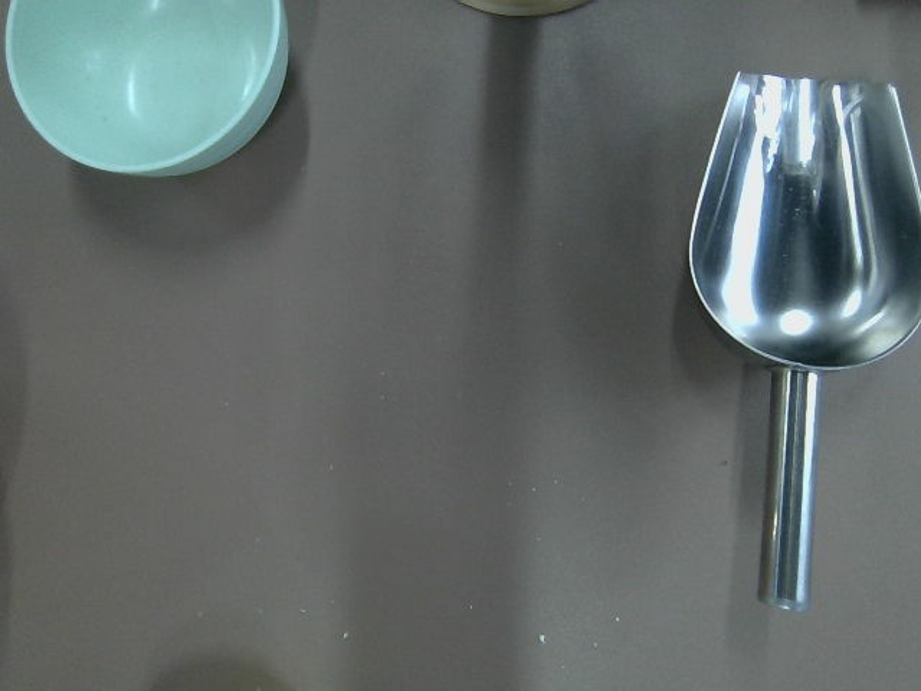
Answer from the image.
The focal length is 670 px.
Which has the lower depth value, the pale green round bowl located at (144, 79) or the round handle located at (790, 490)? The round handle.
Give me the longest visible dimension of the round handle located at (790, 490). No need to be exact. 93 mm.
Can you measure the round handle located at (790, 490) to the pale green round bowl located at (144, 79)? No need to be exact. 371 mm.
